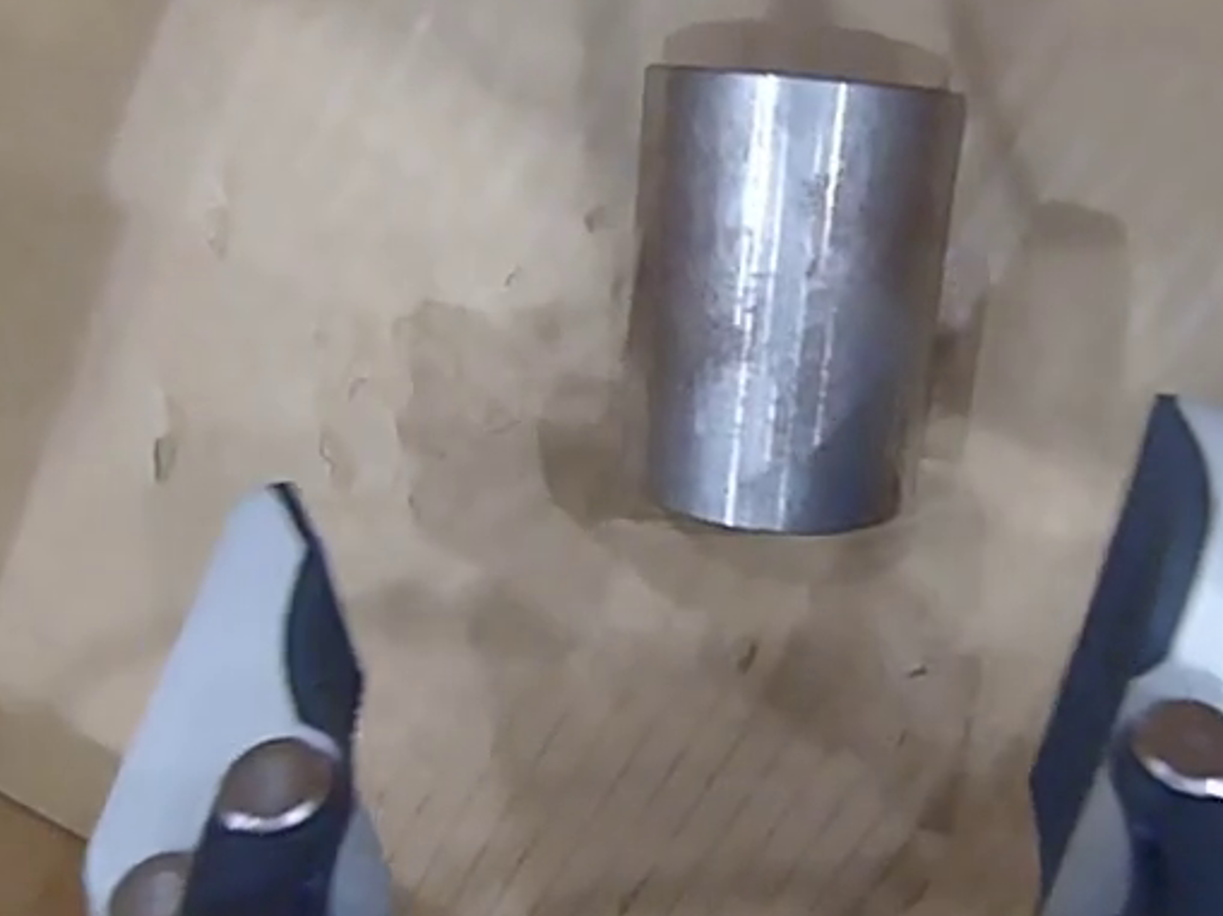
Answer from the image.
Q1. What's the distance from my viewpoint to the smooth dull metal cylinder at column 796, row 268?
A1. 13.2cm.

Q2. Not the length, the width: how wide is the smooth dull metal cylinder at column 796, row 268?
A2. 3.8cm.

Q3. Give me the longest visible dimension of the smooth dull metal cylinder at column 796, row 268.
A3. 6.7cm.

